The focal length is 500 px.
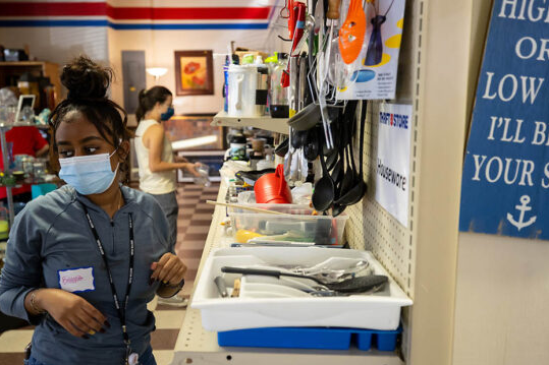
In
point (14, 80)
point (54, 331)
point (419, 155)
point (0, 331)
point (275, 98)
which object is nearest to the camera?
point (419, 155)

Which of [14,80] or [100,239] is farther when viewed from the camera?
[14,80]

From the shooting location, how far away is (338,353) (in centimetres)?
107

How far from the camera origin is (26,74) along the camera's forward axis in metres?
7.22

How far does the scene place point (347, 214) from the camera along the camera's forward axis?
1846 mm

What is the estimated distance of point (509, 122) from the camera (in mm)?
1064

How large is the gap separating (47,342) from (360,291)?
2.96 ft

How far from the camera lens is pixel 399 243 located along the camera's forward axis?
1.19 metres

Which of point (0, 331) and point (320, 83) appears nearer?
point (320, 83)

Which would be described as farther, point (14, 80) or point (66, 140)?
point (14, 80)

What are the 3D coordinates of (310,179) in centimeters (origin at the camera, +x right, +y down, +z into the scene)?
(17, -1, 243)

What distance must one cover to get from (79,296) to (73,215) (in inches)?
9.2

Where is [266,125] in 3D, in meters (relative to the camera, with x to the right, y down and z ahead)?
(-0.04, -0.27, 2.35)

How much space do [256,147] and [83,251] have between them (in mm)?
2792

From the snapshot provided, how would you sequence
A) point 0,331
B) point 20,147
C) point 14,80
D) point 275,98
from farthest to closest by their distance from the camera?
point 14,80 → point 20,147 → point 0,331 → point 275,98

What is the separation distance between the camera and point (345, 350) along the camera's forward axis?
1.08 m

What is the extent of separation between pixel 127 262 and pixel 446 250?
2.96 feet

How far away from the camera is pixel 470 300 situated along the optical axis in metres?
1.13

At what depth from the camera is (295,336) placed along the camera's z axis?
3.50ft

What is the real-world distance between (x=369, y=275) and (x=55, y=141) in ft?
3.28

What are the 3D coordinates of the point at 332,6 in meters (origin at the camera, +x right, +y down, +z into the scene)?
(0.13, -0.40, 1.14)

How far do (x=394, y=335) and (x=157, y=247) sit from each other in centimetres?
78

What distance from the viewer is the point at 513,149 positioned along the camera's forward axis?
1.08 metres
